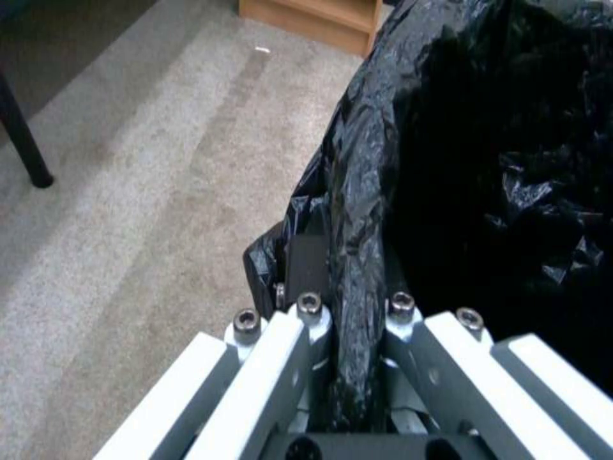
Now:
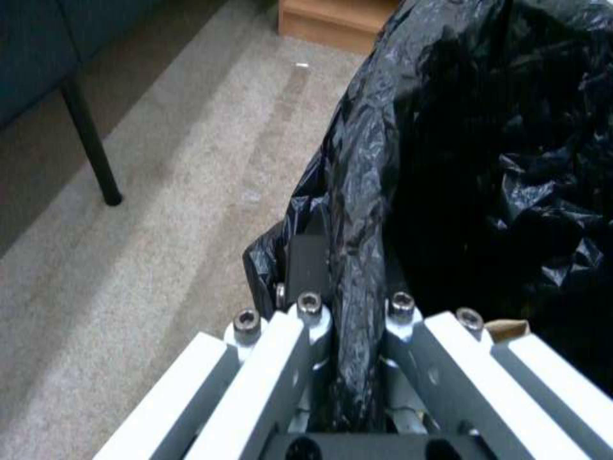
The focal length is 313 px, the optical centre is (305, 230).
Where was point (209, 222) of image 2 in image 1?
[149, 209]
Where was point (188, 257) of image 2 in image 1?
[124, 246]
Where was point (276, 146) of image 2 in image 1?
[227, 133]
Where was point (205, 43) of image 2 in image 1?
[159, 18]
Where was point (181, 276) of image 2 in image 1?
[114, 267]
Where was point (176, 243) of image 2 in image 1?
[112, 231]
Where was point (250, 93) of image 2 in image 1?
[204, 75]
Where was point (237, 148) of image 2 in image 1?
[185, 132]
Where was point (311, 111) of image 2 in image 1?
[268, 98]
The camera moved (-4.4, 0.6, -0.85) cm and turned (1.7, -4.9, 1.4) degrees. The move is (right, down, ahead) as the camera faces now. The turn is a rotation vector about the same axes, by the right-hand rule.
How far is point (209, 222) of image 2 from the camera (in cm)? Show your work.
In image 1: (149, 209)
Lens distortion: small
Without the rotation = (149, 209) rotated by (-1.7, 4.9, -1.4) degrees = (181, 222)
Disparity in x = 181 - 209 = -28 px
Pixels from centre = 181 - 305 = -124 px
Depth = (focal length * move right - pixels from centre * move ahead) / disparity = (313 * (-4.4) - (-124) * (-0.85)) / (-28) = (-1377.2 - 105.4) / (-28) = -1482.6 / (-28) = 52.9 cm
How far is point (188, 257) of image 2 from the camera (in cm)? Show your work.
In image 1: (124, 246)
Lens distortion: small, but non-square pixels can throw off triangulation
Estimated depth ~ 49.2 cm
